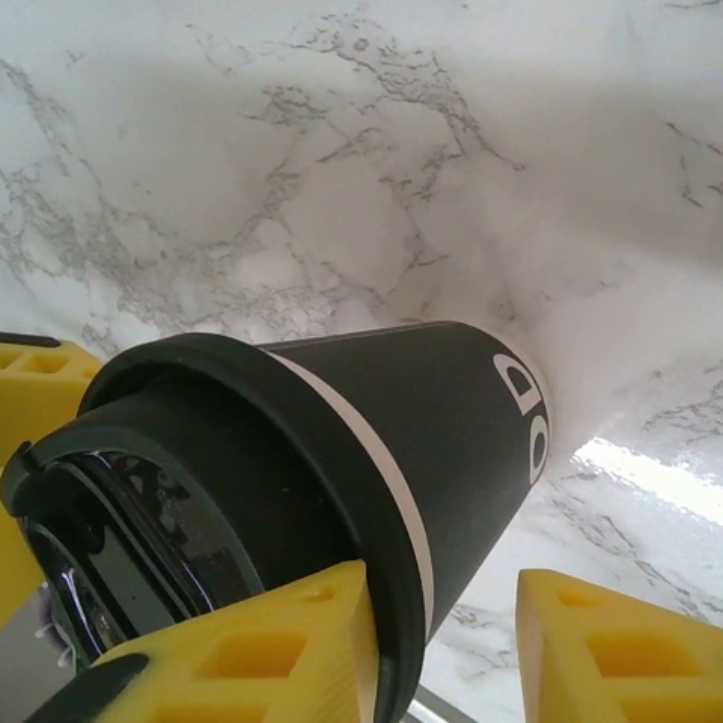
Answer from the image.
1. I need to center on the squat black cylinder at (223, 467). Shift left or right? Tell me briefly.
From what I can see, left.
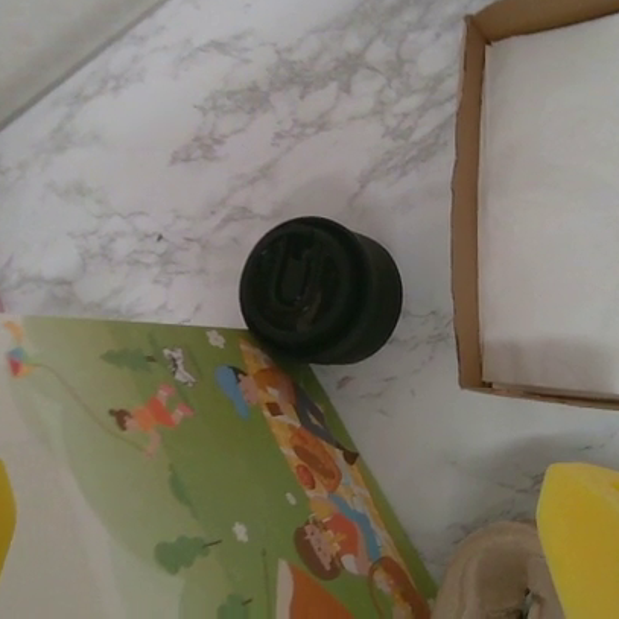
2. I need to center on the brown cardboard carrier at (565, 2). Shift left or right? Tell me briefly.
From what I can see, right.
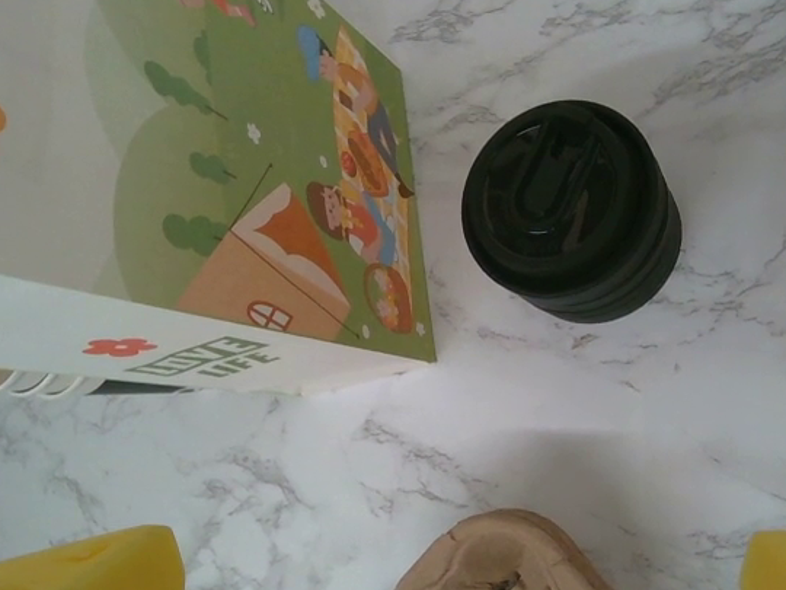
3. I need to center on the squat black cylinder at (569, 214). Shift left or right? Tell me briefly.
From what I can see, right.
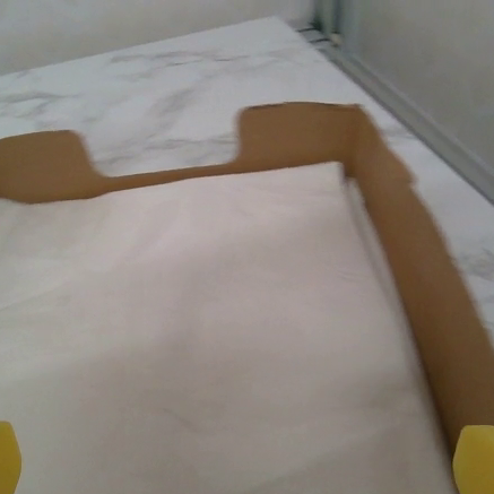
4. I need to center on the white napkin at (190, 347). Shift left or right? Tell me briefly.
From what I can see, left.
